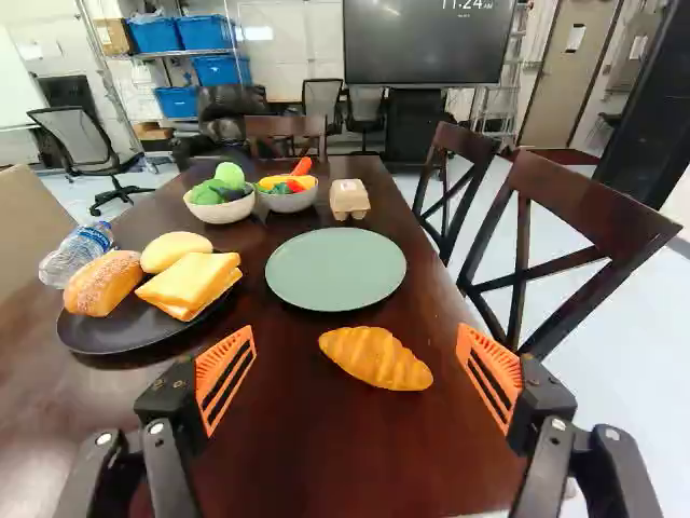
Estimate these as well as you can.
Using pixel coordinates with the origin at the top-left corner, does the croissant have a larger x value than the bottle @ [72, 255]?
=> Yes.
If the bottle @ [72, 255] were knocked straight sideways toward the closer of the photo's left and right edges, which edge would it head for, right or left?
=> Left.
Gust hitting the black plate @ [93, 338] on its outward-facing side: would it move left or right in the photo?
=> Right.
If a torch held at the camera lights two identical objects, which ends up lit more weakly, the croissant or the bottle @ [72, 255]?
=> The bottle.
